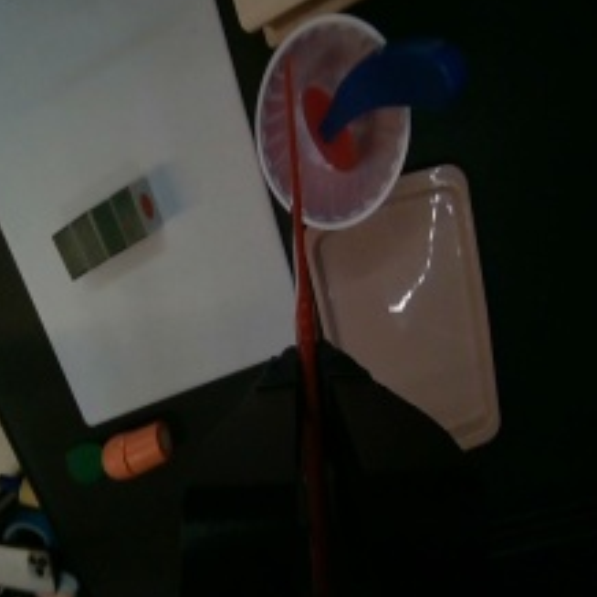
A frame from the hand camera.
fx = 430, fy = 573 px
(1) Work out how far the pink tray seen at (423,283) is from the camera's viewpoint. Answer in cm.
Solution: 42.5 centimeters
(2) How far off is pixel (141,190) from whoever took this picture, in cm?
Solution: 42.1 centimeters
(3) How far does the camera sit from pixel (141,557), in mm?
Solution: 507 millimeters
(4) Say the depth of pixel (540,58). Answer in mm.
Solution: 384 millimeters
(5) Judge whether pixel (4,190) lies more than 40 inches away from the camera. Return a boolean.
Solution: false
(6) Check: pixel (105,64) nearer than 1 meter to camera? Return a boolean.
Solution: true
